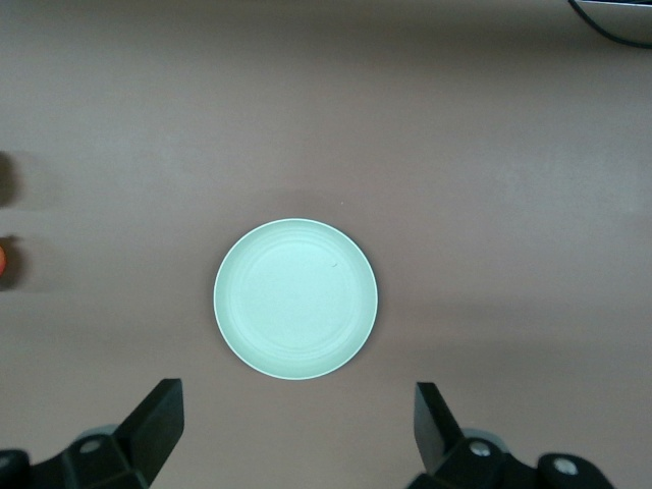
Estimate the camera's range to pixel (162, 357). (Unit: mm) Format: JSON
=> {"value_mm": 573}
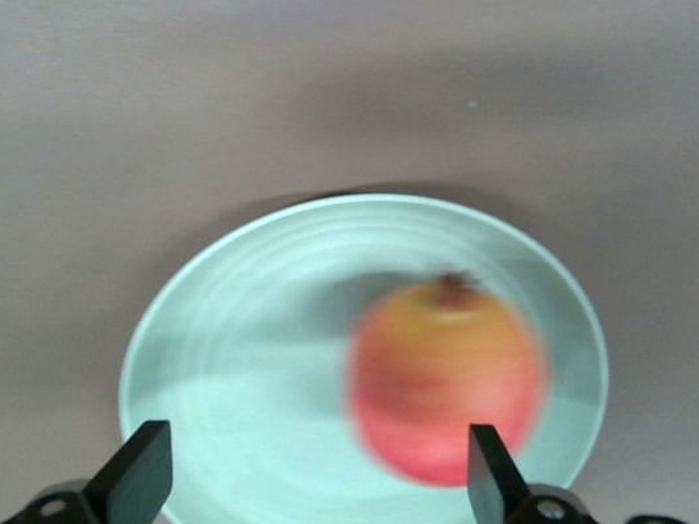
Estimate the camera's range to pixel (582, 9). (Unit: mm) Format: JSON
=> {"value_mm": 199}
